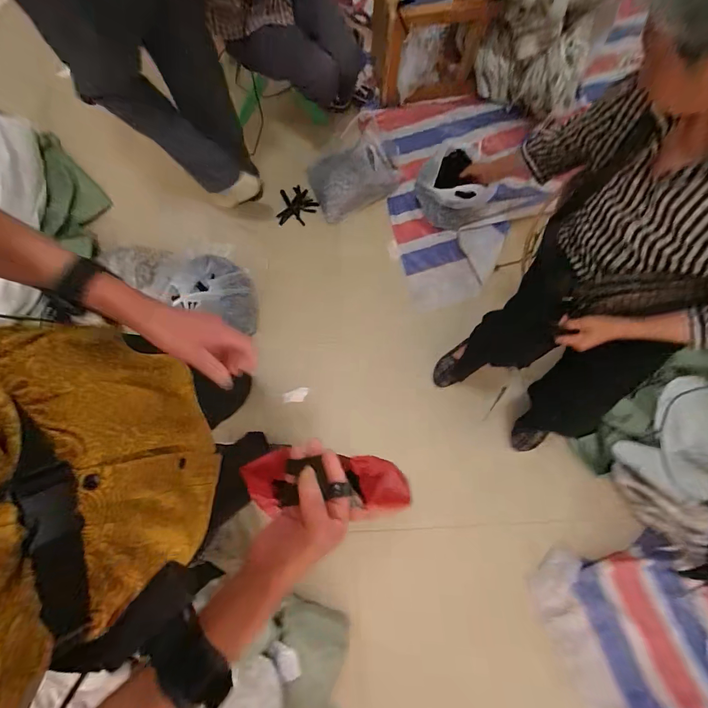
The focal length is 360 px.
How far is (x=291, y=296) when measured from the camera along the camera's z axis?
140.0 centimetres

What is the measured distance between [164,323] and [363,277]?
1026 millimetres

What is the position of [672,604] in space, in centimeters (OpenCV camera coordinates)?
(90.9, 71.4, 102.4)

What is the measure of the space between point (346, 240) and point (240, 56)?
0.67 m

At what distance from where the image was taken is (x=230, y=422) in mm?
1243

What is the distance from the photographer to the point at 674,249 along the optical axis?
646mm

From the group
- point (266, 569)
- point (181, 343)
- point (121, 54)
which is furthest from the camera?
point (121, 54)

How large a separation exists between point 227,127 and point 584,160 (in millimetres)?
985

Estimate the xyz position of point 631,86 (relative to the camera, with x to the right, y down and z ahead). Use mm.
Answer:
(501, -483, 647)

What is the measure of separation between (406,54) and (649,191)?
1.09m

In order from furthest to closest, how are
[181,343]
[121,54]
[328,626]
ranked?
[328,626]
[121,54]
[181,343]

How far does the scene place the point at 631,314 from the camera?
2.351ft

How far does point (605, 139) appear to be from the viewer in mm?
737

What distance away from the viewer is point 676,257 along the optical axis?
648 millimetres

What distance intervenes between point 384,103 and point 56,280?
1507mm

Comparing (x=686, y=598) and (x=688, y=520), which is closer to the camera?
(x=688, y=520)

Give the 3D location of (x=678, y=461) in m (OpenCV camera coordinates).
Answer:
(0.958, 0.317, 1.059)

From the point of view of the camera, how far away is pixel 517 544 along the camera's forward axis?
1143 millimetres

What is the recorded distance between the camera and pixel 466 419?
1247mm

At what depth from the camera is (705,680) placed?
999mm

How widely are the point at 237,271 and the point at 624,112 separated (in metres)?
1.02

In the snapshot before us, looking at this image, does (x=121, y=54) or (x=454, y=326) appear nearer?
(x=121, y=54)

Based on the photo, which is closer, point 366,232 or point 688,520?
point 688,520
